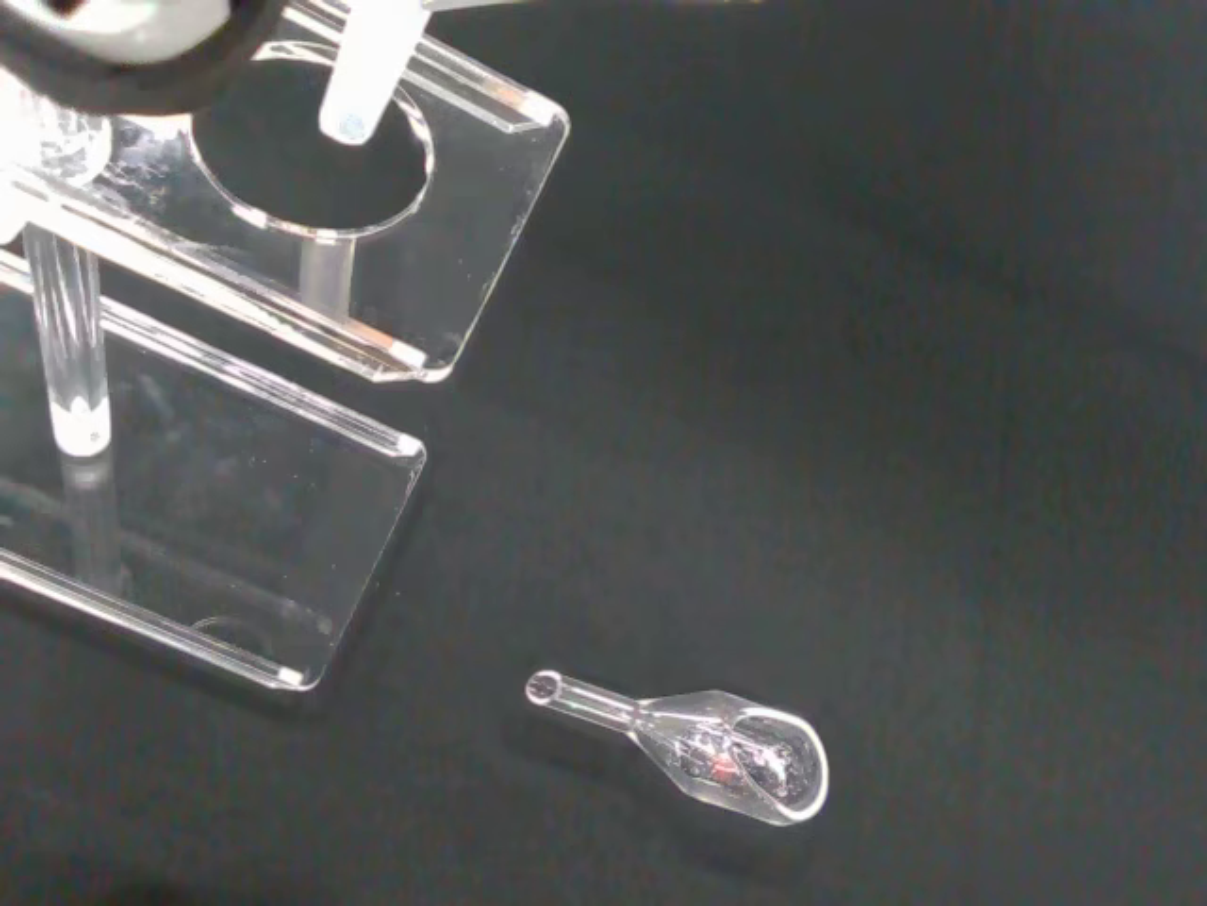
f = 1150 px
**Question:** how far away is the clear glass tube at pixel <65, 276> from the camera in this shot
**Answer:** Roughly 28.8 centimetres from the viewpoint.

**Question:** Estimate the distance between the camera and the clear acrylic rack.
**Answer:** Close to 37.4 centimetres.

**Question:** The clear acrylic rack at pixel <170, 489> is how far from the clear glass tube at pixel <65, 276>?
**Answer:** Just about 10.2 centimetres.

